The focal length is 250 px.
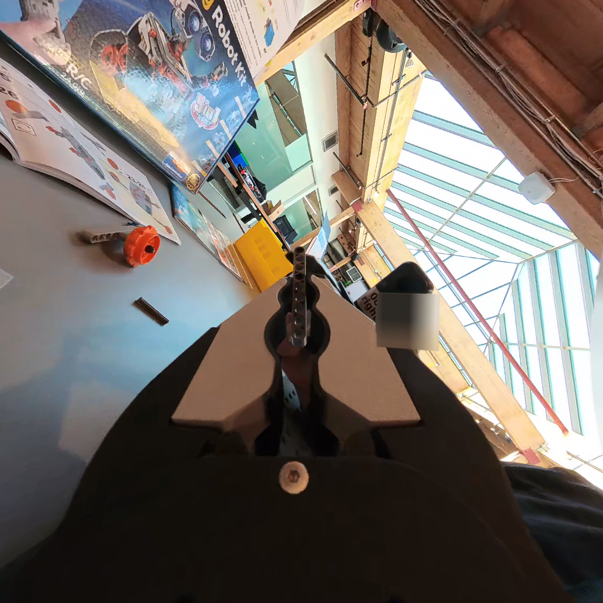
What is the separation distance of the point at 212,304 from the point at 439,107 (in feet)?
19.770

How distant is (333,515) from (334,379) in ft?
0.110

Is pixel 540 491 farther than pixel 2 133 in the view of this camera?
Yes

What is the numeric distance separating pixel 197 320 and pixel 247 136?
563.8 centimetres

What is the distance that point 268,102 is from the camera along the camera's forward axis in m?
4.499

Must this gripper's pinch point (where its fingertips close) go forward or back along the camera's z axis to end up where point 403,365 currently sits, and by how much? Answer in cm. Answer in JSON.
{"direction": "back", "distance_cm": 7.4}

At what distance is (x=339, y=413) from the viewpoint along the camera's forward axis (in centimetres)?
6.8

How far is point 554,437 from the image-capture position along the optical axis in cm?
498.2

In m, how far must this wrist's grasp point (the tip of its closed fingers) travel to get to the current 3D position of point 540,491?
0.369

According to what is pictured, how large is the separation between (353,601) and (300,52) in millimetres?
3864

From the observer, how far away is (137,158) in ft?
1.282

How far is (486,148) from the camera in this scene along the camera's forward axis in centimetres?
458.4

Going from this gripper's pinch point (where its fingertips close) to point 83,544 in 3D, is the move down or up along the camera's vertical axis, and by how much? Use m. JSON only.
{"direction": "down", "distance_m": 0.057}

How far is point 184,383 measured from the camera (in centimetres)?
7.4

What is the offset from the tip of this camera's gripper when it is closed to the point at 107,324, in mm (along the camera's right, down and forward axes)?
(-132, 30, 20)

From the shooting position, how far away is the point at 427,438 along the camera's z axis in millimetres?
60

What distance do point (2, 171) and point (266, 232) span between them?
0.520 m

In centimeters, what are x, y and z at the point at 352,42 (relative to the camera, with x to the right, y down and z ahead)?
(85.0, -434.3, 423.8)

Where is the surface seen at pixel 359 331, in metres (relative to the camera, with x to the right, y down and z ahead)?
(0.021, 0.011, 0.093)

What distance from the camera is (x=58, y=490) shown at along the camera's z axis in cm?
10.5

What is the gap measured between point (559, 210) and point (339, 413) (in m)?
3.104

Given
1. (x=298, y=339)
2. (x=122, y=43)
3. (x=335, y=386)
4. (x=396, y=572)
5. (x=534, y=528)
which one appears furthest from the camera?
(x=122, y=43)

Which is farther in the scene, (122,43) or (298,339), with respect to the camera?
(122,43)

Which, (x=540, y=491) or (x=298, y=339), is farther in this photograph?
(x=540, y=491)

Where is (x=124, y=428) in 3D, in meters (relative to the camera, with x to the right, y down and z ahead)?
(-0.044, 0.032, 0.063)

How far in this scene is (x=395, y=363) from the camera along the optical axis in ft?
0.262

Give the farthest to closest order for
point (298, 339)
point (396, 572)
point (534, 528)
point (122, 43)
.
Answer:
point (122, 43), point (534, 528), point (298, 339), point (396, 572)
